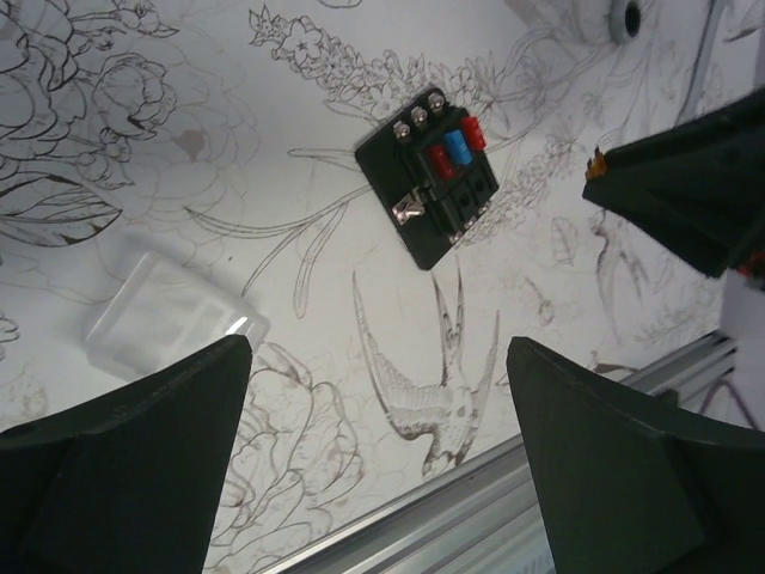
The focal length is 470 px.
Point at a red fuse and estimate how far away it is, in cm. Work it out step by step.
Position in the image: (471, 128)
Opposite edges: (467, 117), (479, 150)
Apparent size = √((479 - 467)² + (150 - 117)²) = 35 px
Real size ≈ 1.9 cm
Distance from the camera = focal length × real size / apparent size = 470 × 1.9 / 35 = 25.5 cm
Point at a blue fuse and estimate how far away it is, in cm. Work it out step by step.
Position in the image: (458, 148)
Opposite edges: (450, 131), (464, 164)
Apparent size = √((464 - 450)² + (164 - 131)²) = 36 px
Real size ≈ 1.9 cm
Distance from the camera = focal length × real size / apparent size = 470 × 1.9 / 36 = 24.8 cm
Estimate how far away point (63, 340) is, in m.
0.183
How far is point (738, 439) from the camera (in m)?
0.066
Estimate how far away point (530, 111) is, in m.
0.324
